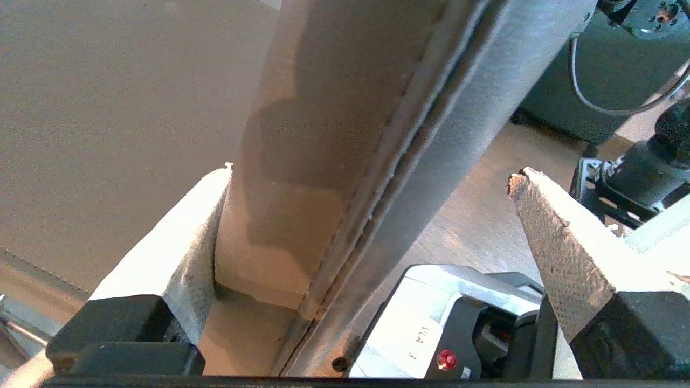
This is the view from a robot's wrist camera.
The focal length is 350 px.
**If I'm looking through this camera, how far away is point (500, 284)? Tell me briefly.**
62.1 centimeters.

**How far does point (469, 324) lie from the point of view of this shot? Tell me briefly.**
Maybe 57.6 centimeters.

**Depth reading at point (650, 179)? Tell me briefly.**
Approximately 47.8 centimeters.

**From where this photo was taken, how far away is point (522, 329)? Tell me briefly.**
It's roughly 47.2 centimeters from the lens.

